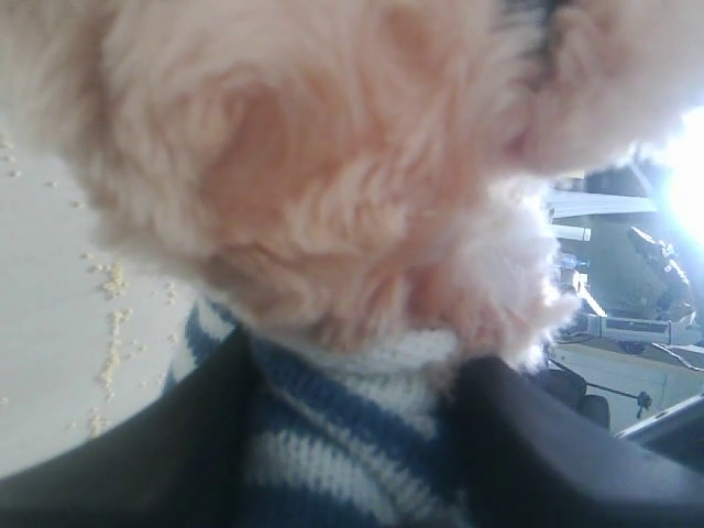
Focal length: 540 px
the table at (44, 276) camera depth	15.5 cm.
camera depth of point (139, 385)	19.7 cm.
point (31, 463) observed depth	16.1 cm.
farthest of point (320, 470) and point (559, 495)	Point (320, 470).
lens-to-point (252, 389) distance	9.4 cm.
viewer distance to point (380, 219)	8.0 cm.
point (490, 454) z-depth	8.1 cm.
